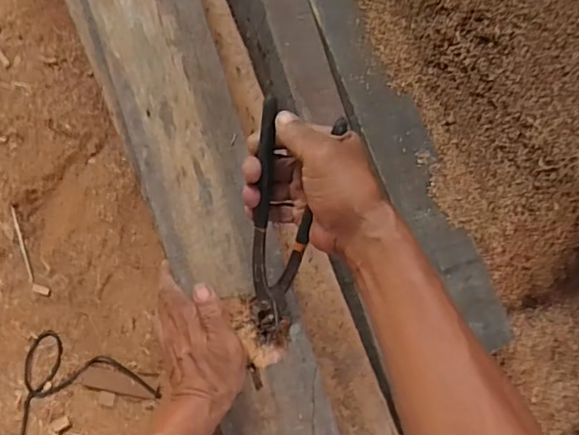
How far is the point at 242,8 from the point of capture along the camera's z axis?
0.890 meters

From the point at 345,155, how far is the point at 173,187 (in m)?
0.208

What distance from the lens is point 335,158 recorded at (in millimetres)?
383

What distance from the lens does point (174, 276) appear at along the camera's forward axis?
0.513 m

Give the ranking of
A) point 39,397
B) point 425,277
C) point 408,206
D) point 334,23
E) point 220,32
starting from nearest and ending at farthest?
point 425,277, point 220,32, point 408,206, point 334,23, point 39,397

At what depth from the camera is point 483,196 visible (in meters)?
0.847

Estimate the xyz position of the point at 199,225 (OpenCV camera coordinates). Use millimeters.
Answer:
(-92, 8, 520)

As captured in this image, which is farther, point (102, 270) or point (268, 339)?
point (102, 270)

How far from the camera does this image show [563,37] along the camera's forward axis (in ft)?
2.470

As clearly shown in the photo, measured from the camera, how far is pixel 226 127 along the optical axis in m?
0.535

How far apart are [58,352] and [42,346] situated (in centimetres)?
3.9

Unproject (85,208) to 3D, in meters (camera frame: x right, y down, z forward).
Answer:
(-0.489, -0.022, 1.226)

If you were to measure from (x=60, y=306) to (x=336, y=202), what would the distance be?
3.282ft

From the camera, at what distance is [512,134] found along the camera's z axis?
31.72 inches

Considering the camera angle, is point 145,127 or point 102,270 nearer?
point 145,127

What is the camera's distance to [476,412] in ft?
1.061

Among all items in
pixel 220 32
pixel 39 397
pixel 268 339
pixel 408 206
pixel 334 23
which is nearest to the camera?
pixel 268 339

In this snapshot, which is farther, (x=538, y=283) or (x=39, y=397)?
(x=39, y=397)

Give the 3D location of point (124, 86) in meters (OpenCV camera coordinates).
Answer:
(-0.168, -0.132, 0.528)

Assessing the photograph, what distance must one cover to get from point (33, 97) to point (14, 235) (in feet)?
1.110

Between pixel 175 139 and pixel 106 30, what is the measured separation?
0.428 feet

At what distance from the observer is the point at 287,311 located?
52.0cm

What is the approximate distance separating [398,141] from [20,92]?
3.085 ft
